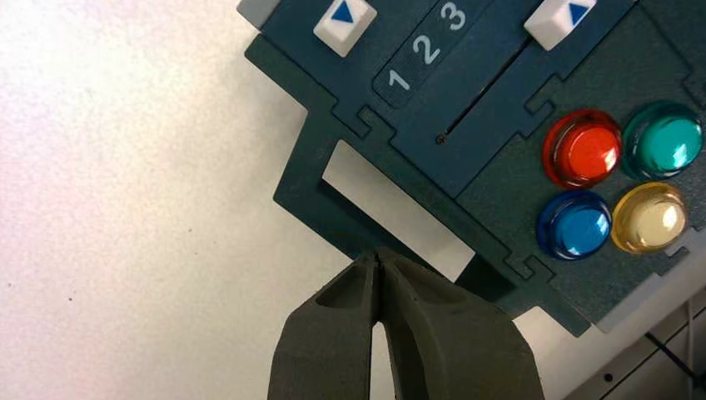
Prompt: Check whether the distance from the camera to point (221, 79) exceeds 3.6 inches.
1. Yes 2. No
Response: 1

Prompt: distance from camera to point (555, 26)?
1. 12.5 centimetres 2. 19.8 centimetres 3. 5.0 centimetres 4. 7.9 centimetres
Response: 1

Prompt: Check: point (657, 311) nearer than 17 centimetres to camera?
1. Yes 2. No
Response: 2

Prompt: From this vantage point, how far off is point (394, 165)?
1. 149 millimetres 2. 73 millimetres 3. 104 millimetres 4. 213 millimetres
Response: 1

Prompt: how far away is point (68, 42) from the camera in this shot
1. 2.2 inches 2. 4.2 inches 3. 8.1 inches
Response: 3

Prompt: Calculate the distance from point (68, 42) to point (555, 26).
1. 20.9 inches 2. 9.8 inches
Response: 2

